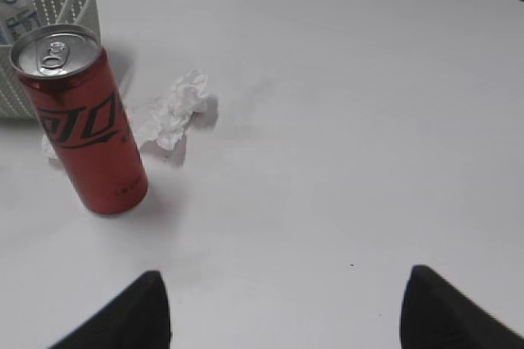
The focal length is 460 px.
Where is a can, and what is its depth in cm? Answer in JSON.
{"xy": [61, 65], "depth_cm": 27.7}
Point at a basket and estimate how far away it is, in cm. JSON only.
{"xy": [8, 103], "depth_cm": 41.3}
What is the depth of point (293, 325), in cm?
33.3
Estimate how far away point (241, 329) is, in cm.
32.9
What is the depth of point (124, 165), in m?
0.35
